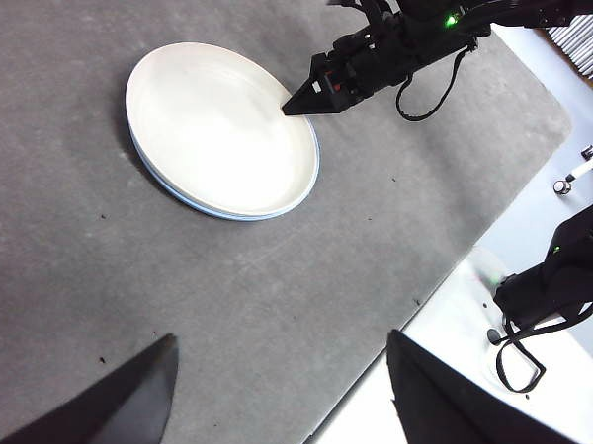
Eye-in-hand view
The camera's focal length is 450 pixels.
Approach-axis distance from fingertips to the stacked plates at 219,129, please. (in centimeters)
38.5 centimeters or so.
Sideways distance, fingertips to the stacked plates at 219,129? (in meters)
It comes to 0.070 meters to the left.
